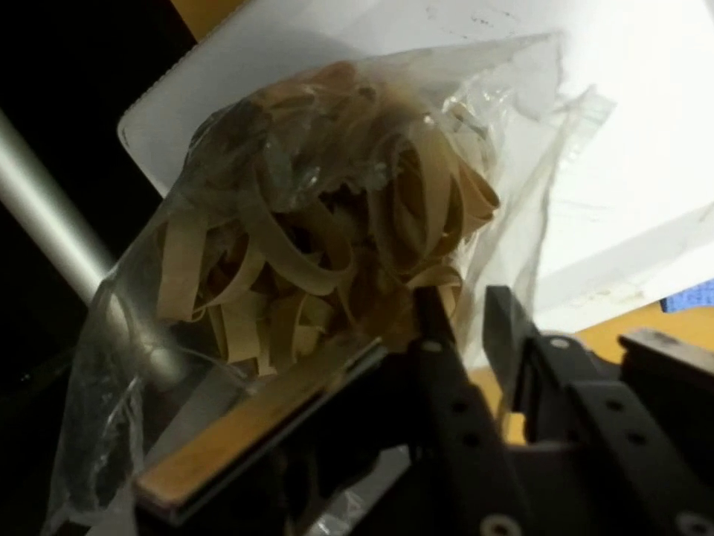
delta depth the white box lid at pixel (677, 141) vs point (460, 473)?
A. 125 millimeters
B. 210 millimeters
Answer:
B
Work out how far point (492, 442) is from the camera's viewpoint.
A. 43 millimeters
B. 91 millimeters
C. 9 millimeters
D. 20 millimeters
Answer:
B
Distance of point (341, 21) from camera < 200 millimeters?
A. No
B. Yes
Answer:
A
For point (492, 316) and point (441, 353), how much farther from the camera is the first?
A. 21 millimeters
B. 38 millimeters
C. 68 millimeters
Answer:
A
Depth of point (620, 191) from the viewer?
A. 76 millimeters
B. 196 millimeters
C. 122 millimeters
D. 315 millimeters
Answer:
D
